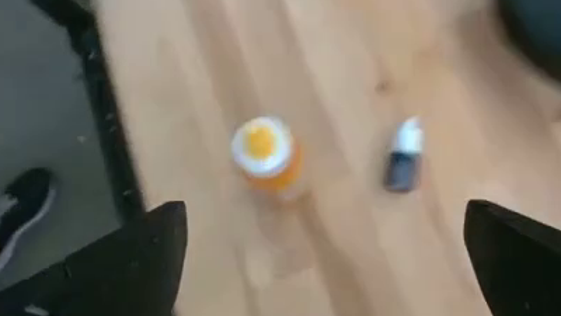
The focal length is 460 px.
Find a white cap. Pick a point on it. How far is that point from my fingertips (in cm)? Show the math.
Where the fingertips would meet: pixel (338, 224), depth: about 10.9 cm
White cap: pixel (262, 138), depth: about 21.4 cm
Forward = object depth - fingertip depth = 21.4 - 10.9 = 10.5 cm
Right of the fingertips: about -2.5 cm
Down from the fingertips: about -2.2 cm
Straight-line distance = sqrt(forward^2 + right^2 + down^2) = sqrt(10.5^2 + (-2.5)^2 + (-2.2)^2) = 11.0 cm
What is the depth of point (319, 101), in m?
0.32
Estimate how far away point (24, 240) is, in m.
1.20
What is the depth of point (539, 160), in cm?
29.6
